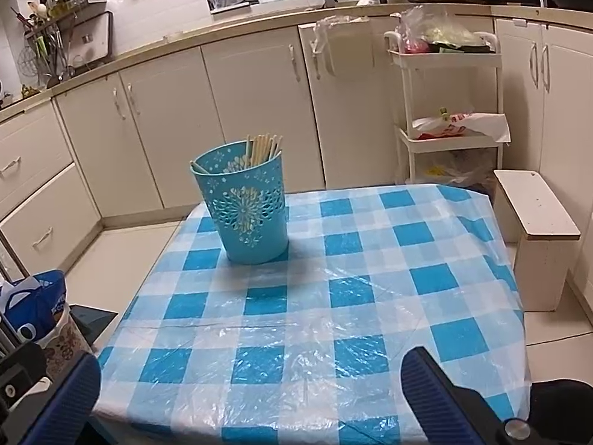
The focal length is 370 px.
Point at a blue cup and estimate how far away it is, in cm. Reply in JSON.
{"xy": [243, 200], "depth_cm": 52.6}
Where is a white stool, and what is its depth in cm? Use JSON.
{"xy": [534, 221], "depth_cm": 76.6}
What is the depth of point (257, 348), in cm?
44.3
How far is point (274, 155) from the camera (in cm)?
53.2
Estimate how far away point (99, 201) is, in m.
1.876
